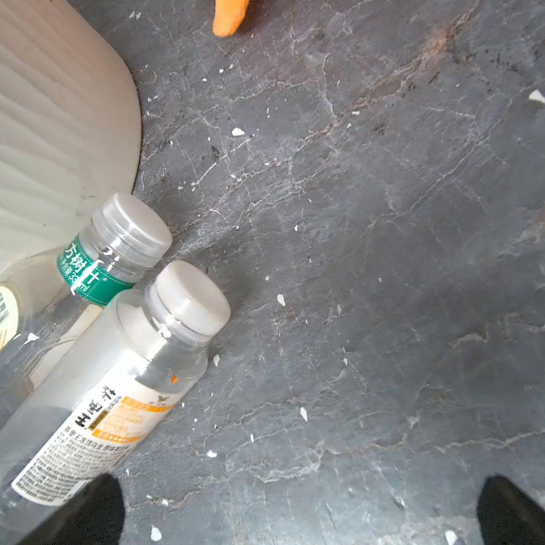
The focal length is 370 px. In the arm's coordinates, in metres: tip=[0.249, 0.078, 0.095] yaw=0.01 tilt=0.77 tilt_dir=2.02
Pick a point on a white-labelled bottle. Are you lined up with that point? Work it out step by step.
White-labelled bottle: at (131, 366)
Where the gripper would land, going straight down: (368, 432)
Offset right in the image: about -0.095 m
Offset up in the image: about 0.030 m
Image right, in the arm's axes = (cos(yaw), sin(yaw)) = (cos(0.01), sin(0.01)) = (1.000, 0.010)
Image up, in the arm's axes = (-sin(yaw), cos(yaw)) = (-0.010, 1.000)
Move = offset right * image right + offset up * image up = -0.095 * (1.000, 0.010) + 0.030 * (-0.010, 1.000) = (-0.095, 0.029) m
New position = tip + move = (0.249, 0.078) + (-0.095, 0.029) = (0.154, 0.107) m
Distance to move = sqrt((-0.095)^2 + 0.029^2) = 0.099 m
Lined up (within 0.02 m)? 0.099 >= 0.02, so no
